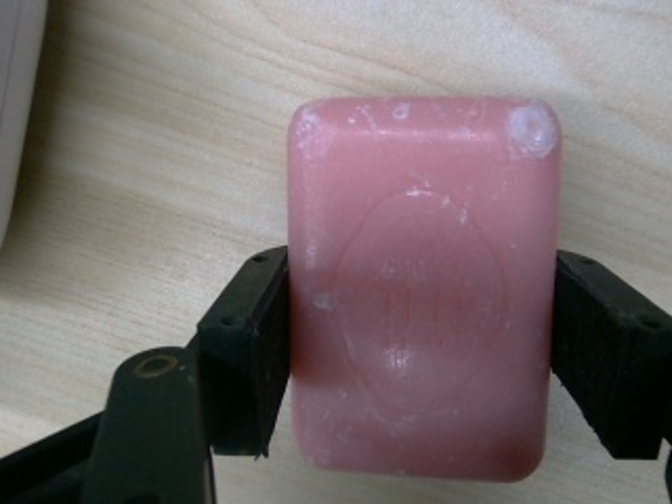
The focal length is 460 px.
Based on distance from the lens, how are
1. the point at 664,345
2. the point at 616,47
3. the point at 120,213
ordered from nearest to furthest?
the point at 664,345, the point at 616,47, the point at 120,213

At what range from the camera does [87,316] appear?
13.9cm

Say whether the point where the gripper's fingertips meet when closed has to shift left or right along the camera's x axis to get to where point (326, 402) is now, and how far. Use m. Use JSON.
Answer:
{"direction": "left", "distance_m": 0.021}

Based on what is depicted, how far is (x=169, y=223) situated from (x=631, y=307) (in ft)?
0.368

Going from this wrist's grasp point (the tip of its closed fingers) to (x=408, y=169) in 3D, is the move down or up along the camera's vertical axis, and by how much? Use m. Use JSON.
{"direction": "up", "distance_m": 0.022}

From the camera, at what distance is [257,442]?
0.241 feet

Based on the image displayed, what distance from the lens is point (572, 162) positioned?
10.7 cm

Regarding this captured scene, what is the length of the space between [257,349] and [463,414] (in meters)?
0.038

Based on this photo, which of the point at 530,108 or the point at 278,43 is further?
the point at 278,43

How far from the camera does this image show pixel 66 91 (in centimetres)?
13.0

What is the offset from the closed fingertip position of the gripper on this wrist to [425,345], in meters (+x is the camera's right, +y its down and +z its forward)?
(-0.003, 0.008, -0.032)

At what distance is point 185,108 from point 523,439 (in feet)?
0.367

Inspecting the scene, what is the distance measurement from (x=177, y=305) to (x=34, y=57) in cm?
6.8

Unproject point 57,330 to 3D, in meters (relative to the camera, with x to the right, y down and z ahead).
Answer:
(-0.082, 0.023, 0.141)

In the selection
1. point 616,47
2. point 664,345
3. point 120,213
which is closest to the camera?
point 664,345

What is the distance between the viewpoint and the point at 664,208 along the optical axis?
0.104 m

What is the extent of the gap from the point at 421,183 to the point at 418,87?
4.7 cm

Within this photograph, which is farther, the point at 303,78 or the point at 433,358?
the point at 303,78

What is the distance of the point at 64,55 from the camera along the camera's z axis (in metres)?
0.128

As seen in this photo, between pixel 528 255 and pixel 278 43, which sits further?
pixel 278 43

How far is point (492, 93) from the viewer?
0.109 metres

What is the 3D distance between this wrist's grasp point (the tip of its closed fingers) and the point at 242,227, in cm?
4.9

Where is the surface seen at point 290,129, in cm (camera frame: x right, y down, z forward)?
(-0.8, -2.2, 8.3)

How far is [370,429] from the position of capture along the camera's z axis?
0.083 metres

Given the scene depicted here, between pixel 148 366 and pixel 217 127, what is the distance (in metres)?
0.074

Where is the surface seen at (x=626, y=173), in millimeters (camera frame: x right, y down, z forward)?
(71, -19, 105)

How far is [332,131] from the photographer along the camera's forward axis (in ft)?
0.255
